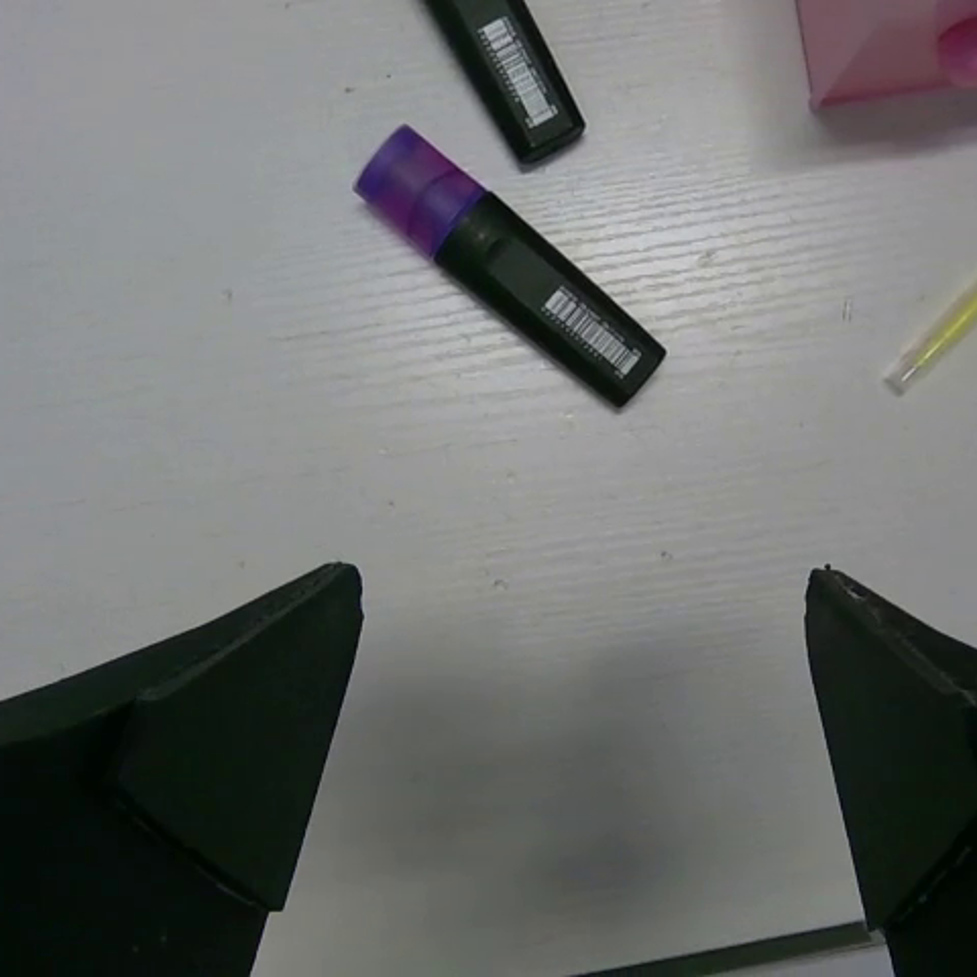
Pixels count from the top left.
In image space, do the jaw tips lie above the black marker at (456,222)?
no
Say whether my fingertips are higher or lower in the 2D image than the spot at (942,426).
lower
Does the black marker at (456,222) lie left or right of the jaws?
left
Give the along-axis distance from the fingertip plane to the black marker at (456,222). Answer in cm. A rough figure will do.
13
